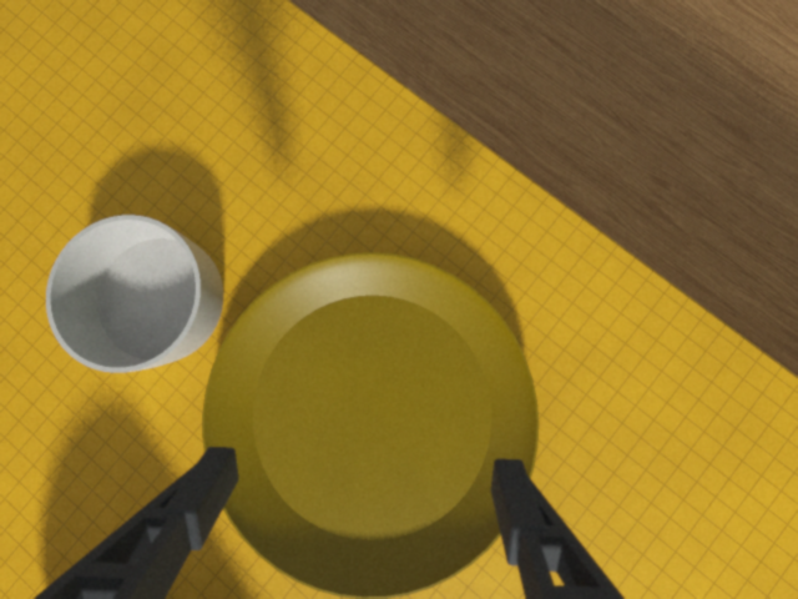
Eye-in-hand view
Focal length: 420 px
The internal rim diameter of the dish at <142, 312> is 6.5 cm.
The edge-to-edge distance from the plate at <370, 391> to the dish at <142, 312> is 1.2 cm.
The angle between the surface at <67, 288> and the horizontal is 86°.
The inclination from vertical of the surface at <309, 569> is 51°.
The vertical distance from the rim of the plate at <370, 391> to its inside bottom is 1.2 cm.
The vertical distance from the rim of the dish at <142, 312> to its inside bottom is 2.5 cm.
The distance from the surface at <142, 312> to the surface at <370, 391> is 12.0 cm.
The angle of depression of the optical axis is 84°.
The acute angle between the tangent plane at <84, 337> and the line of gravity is 5°.
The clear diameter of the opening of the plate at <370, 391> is 14.7 cm.
